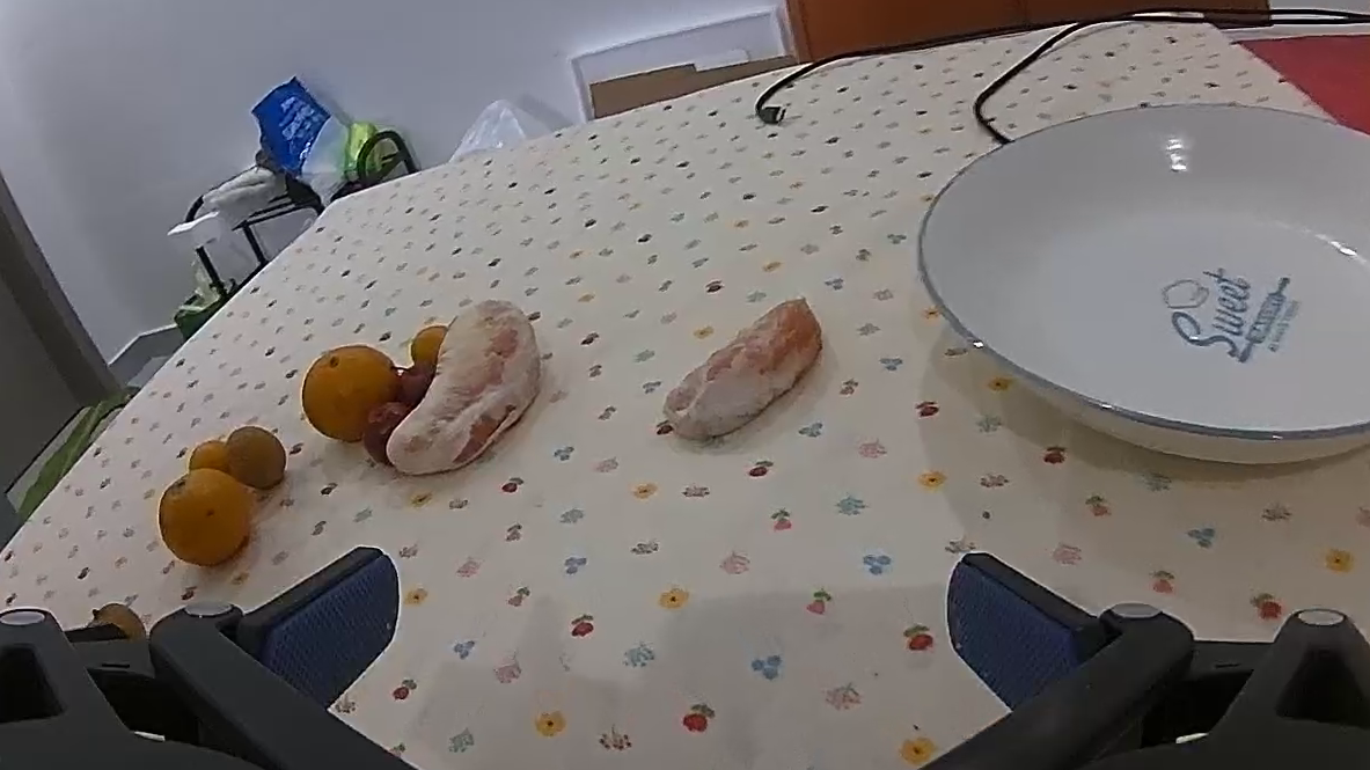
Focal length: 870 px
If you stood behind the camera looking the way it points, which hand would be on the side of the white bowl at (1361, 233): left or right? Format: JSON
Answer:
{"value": "right"}
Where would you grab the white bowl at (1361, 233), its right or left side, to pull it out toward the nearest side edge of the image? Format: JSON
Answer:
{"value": "right"}
